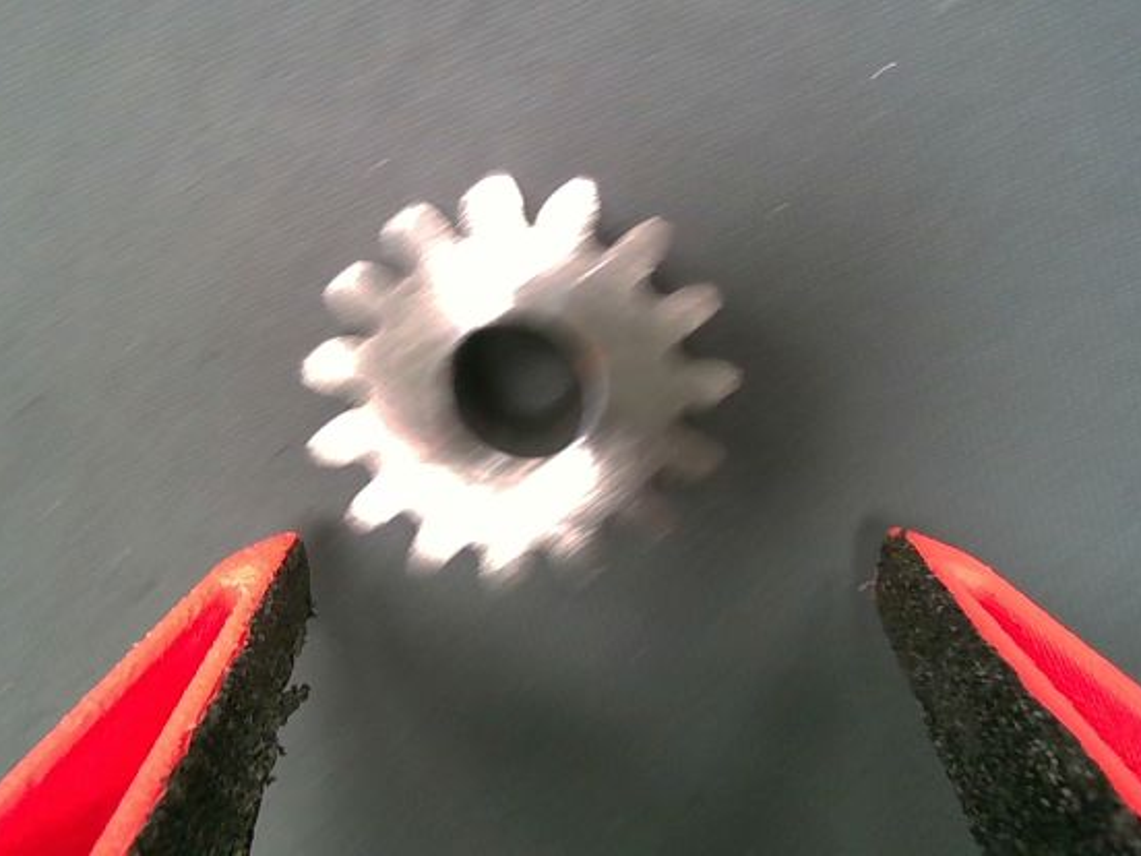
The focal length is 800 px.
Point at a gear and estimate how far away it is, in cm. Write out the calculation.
Pixel: (503, 478)
Endpoints: (413, 206), (601, 520)
Size in pixels = sqrt((601 - 413)**2 + (520 - 206)**2) = 366 px
Physical size ~ 3.7 cm
Depth = focal length * physical size / size in pixels = 800 * 3.7 / 366 = 8.1 cm
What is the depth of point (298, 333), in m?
0.103
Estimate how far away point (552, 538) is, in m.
0.083
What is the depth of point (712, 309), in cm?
7.9
